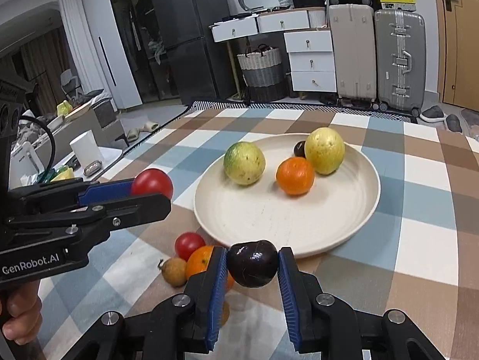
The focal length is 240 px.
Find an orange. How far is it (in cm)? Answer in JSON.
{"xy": [295, 176], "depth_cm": 24.5}
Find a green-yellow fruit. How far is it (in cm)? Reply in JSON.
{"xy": [325, 148], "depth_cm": 25.4}
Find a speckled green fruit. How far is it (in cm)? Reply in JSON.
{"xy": [243, 160], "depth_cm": 26.9}
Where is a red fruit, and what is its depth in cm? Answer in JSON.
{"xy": [153, 180], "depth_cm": 15.9}
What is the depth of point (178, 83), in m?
2.328
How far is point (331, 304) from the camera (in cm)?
7.5
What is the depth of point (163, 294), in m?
0.199
